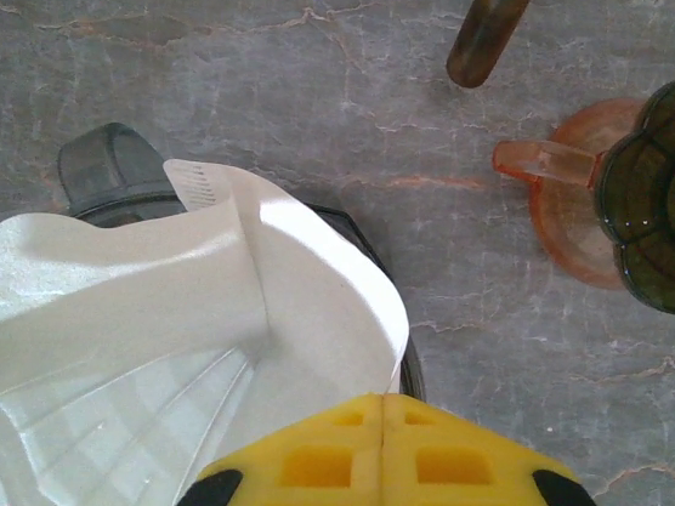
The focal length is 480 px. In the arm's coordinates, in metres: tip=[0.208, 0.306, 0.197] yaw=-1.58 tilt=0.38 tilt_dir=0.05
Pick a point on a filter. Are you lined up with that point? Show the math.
Filter: at (174, 317)
Spot straight below the gripper: (394, 276)
Offset right in the picture: about -0.062 m
Offset up in the picture: about 0.009 m (as if seen from straight overhead; perspective puts the point's pixel below the landing spot)
Picture right, in the arm's axes = (cos(yaw), sin(yaw)) = (cos(-1.58), sin(-1.58)) = (-0.009, -1.000)
Picture up, in the arm's axes = (-sin(yaw), cos(yaw)) = (1.000, -0.009)
Move = offset right * picture right + offset up * picture up = -0.062 * (-0.009, -1.000) + 0.009 * (1.000, -0.009) = (0.010, 0.062) m
New position = tip + move = (0.208, 0.306) + (0.010, 0.062) = (0.218, 0.368) m
Length of the move = sqrt(0.010^2 + 0.062^2) = 0.063 m
Lined up (within 0.02 m)? 0.063 >= 0.02, so no
